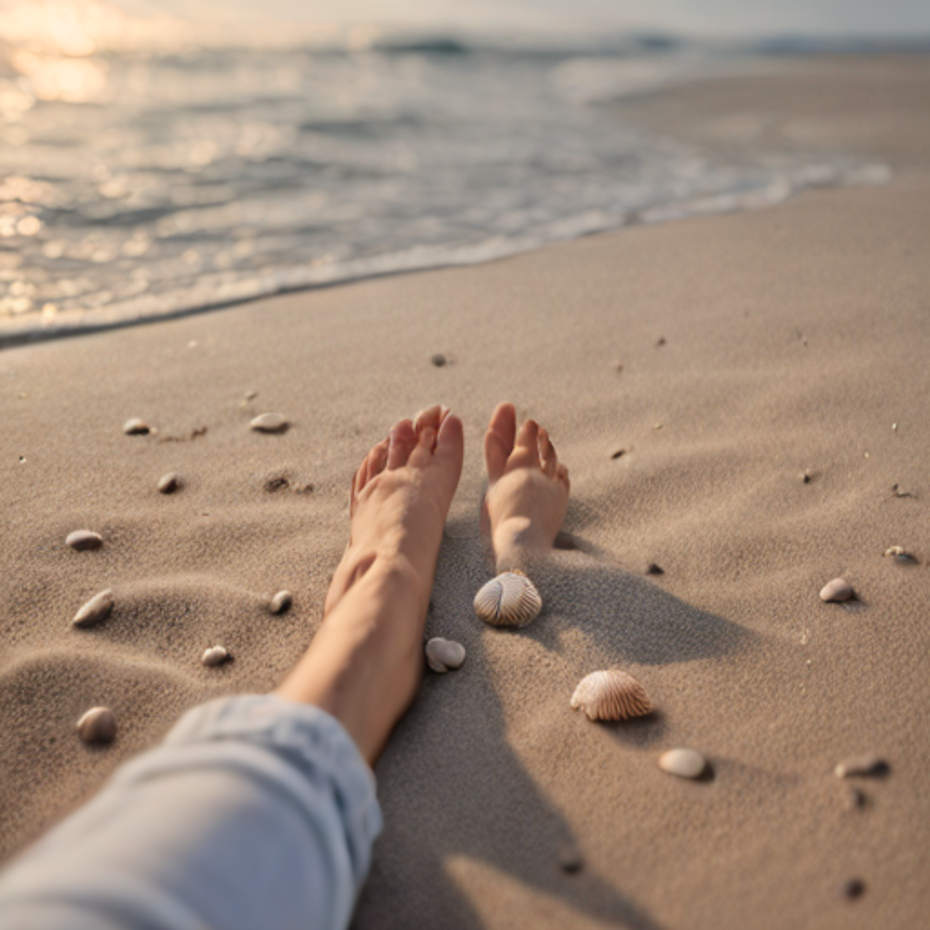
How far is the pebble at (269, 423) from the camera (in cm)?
83.3
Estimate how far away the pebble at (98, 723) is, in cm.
50.8
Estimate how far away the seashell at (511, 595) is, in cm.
58.2
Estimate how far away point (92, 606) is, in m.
0.590
